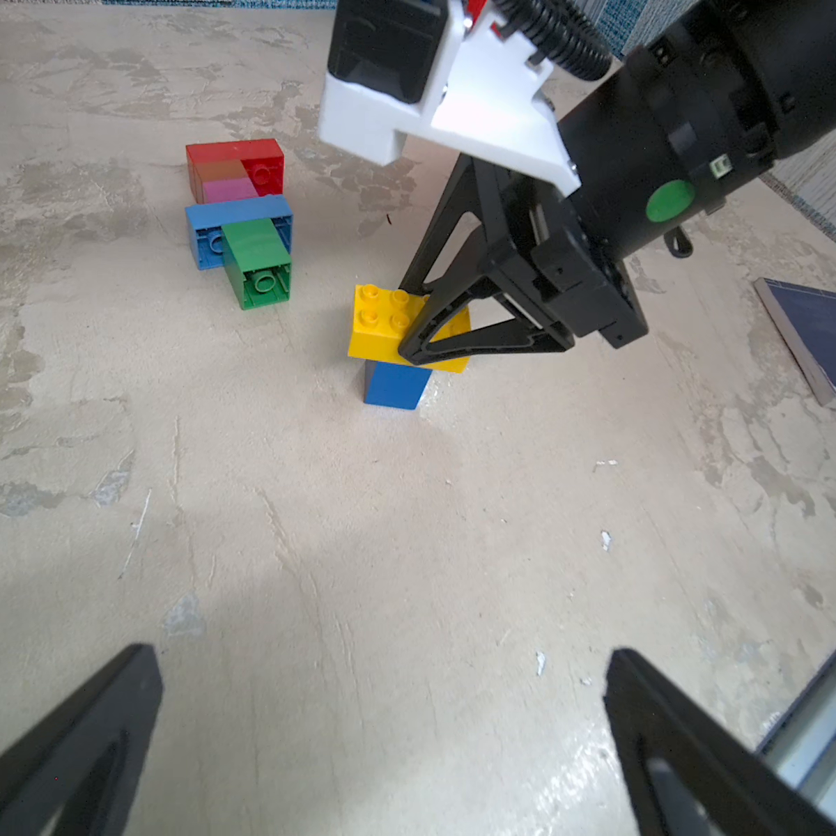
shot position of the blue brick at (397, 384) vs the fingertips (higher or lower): higher
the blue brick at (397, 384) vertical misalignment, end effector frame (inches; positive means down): 0.8
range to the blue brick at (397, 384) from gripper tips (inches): 7.1
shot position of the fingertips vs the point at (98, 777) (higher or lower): higher
